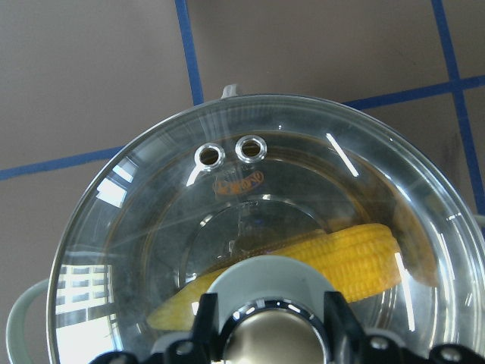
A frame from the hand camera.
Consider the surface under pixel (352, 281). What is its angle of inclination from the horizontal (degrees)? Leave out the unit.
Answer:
6
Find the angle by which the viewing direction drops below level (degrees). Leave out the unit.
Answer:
87
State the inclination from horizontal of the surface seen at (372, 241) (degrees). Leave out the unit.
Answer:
35
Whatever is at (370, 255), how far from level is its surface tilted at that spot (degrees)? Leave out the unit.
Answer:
15
